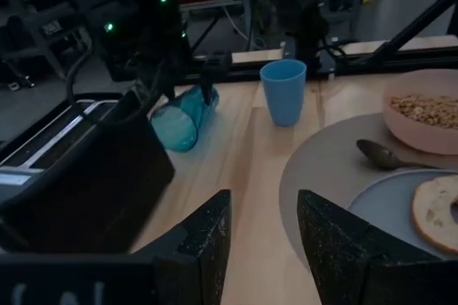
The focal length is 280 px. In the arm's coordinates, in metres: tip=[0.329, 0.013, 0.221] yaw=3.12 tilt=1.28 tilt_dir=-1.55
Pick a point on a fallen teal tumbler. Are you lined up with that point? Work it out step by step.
Fallen teal tumbler: pixel (184, 119)
Spot straight below the gripper: below the picture
Gap right in the picture ≈ -0.136 m
Gap up in the picture ≈ 0.350 m
Picture right, in the arm's axes = (cos(yaw), sin(yaw)) = (cos(3.12), sin(3.12)) = (-1.000, 0.022)
Picture up, in the arm's axes = (-sin(yaw), cos(yaw)) = (-0.022, -1.000)
Move = gap right * picture right + gap up * picture up = -0.136 * (-1.000, 0.022) + 0.350 * (-0.022, -1.000) = (0.128, -0.353) m
New position = tip + move = (0.329, 0.013) + (0.128, -0.353) = (0.457, -0.340) m
Length of the move = sqrt(0.128^2 + (-0.353)^2) = 0.375 m
Lined up (within 0.02 m)? 0.375 >= 0.02, so no
